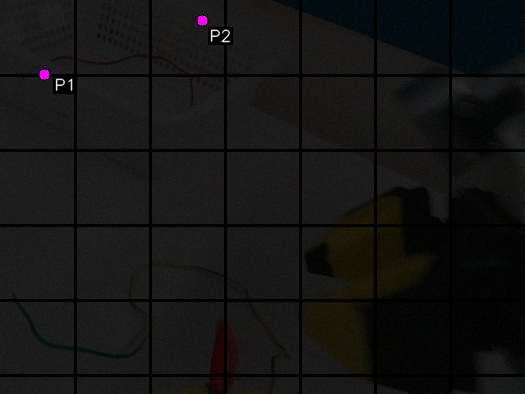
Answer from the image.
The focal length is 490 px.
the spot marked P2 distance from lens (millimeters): 645
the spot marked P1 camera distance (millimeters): 459
